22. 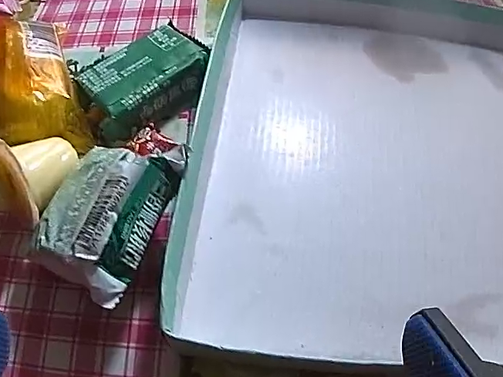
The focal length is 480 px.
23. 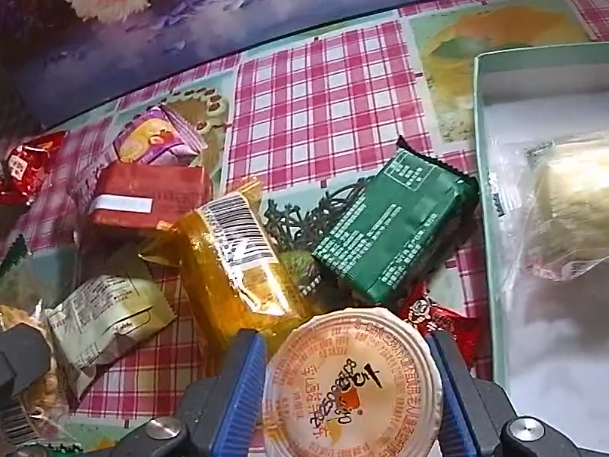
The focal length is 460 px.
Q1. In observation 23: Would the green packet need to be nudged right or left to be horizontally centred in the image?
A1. Left.

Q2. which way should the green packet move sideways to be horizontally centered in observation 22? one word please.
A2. Right.

